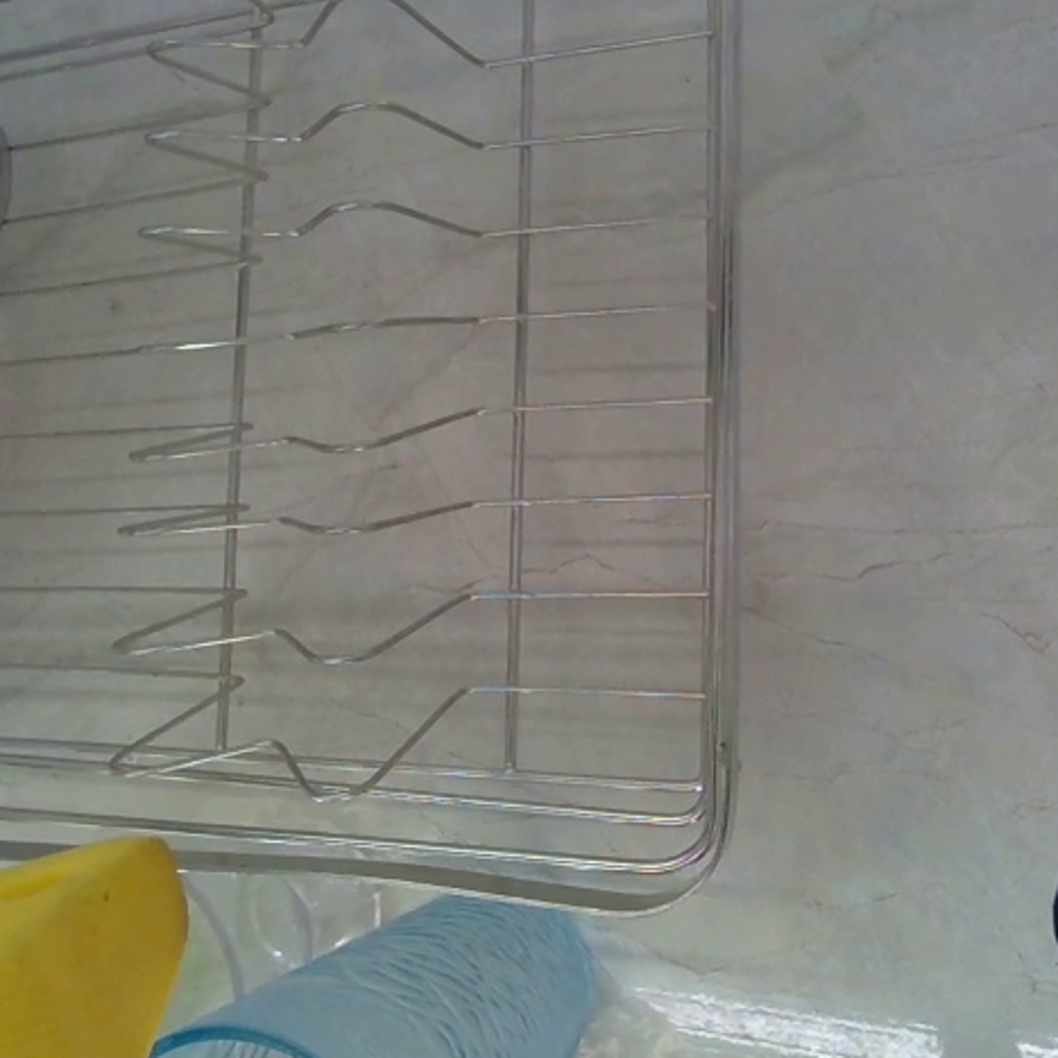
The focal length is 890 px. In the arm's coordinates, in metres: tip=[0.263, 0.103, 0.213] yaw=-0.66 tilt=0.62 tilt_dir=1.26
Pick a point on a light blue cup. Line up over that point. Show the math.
Light blue cup: pixel (467, 995)
Spot straight below the gripper: (767, 728)
Offset right in the picture ~ -0.069 m
Offset up in the picture ~ -0.058 m
Picture right, in the arm's axes = (cos(yaw), sin(yaw)) = (cos(-0.66), sin(-0.66)) = (0.790, -0.613)
Picture up, in the arm's axes = (-sin(yaw), cos(yaw)) = (0.613, 0.790)
Move = offset right * picture right + offset up * picture up = -0.069 * (0.790, -0.613) + (-0.058) * (0.613, 0.790) = (-0.090, -0.004) m
Goal = tip + move = (0.263, 0.103) + (-0.090, -0.004) = (0.173, 0.099) m
Distance to move = sqrt((-0.090)**2 + (-0.004)**2) = 0.090 m
Lined up already (within 0.02 m)? 0.090 >= 0.02, so no
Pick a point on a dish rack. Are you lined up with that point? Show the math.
Dish rack: pixel (331, 567)
Spot straight below the gripper: (767, 728)
Offset right in the picture ~ -0.159 m
Offset up in the picture ~ 0.059 m
Picture right, in the arm's axes = (cos(yaw), sin(yaw)) = (cos(-0.66), sin(-0.66)) = (0.790, -0.613)
Picture up, in the arm's axes = (-sin(yaw), cos(yaw)) = (0.613, 0.790)
Move = offset right * picture right + offset up * picture up = -0.159 * (0.790, -0.613) + 0.059 * (0.613, 0.790) = (-0.089, 0.144) m
Goal = tip + move = (0.263, 0.103) + (-0.089, 0.144) = (0.174, 0.247) m
Distance to move = sqrt((-0.089)**2 + 0.144**2) = 0.169 m
Lined up (within 0.02 m)? 0.169 >= 0.02, so no
